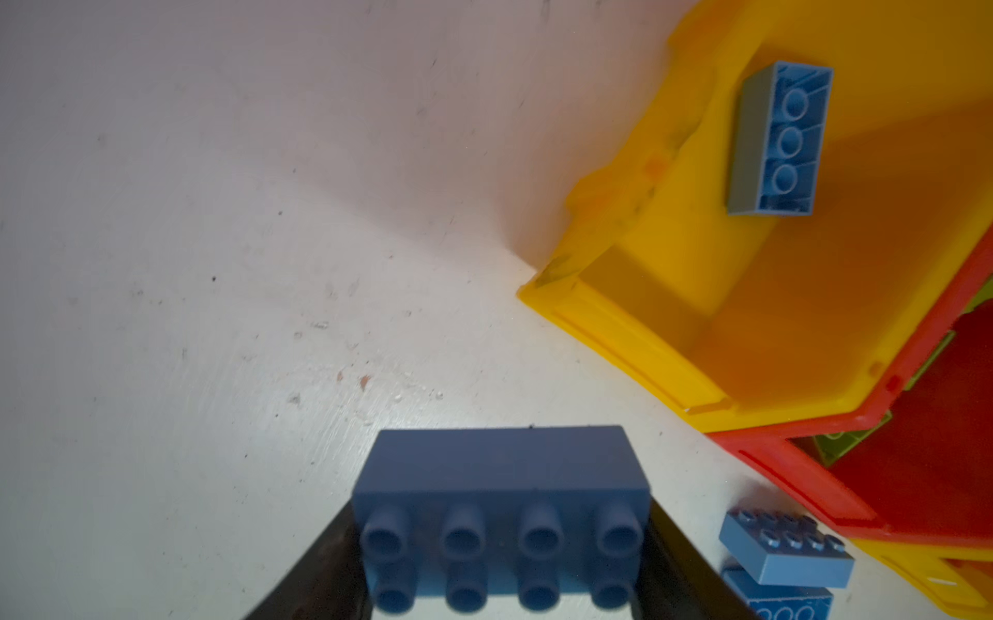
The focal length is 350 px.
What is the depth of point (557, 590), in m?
0.075
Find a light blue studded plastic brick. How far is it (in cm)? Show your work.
Position in the image: (499, 478)
Endpoints: (355, 522), (649, 517)
Span in pixels = √((649 - 355)² + (522 - 517)²) = 294 px
True span ≈ 6.2 cm
Distance = focal length · true span / span in pixels = 350 · 6.2 / 294 = 7.4 cm
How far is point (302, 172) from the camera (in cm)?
16.3
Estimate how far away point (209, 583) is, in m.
0.188
